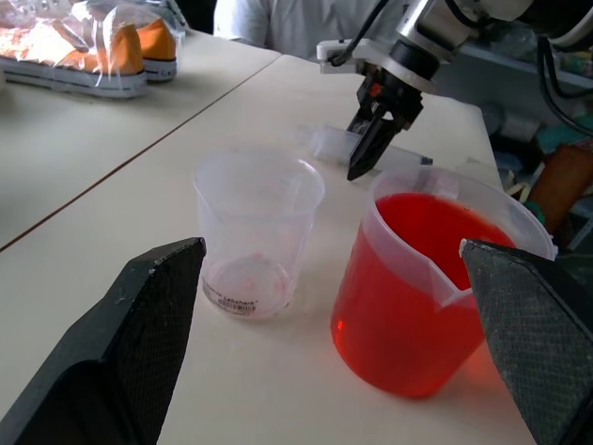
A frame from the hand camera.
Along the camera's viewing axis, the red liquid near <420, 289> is 16.5 centimetres out.
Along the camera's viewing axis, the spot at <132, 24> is 43.1 centimetres out.
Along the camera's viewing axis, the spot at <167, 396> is 7.5 centimetres out.
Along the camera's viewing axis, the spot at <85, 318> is 6.4 centimetres out.
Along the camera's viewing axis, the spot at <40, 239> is 25.8 centimetres out.
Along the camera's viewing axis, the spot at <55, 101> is 42.4 centimetres out.
